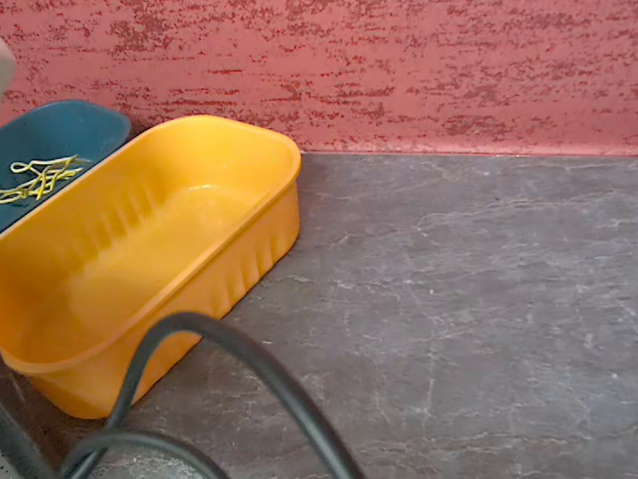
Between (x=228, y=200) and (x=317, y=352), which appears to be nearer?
(x=317, y=352)

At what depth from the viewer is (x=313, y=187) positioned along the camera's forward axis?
491 mm

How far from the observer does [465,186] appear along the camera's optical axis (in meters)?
0.462

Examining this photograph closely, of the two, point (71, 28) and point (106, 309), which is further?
point (71, 28)

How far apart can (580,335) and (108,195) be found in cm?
34.9

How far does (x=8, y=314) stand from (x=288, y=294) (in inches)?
8.19

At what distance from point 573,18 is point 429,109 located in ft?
0.394

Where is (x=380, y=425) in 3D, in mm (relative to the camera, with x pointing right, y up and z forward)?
(32, -97, 317)

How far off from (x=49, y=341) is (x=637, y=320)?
15.03 inches

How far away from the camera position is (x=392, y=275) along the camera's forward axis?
40.1 centimetres

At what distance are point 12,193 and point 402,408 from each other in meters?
0.434

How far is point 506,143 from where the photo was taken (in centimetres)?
51.2

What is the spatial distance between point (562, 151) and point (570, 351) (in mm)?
213

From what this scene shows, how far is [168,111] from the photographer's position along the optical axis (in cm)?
58.7

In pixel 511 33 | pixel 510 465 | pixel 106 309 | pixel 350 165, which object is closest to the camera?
pixel 510 465

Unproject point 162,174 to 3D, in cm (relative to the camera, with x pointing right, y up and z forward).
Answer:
(-14.0, 5.2, 48.5)

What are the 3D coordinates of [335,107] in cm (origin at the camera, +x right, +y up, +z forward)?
(1.1, 11.2, 53.2)

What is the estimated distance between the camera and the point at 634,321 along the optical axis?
34.7 cm

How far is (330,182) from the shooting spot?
1.616ft

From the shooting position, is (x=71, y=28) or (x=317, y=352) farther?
(x=71, y=28)

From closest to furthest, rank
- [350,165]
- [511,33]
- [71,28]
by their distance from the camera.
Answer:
1. [511,33]
2. [350,165]
3. [71,28]

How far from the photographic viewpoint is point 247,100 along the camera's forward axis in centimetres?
55.2

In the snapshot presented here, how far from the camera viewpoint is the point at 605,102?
0.468m
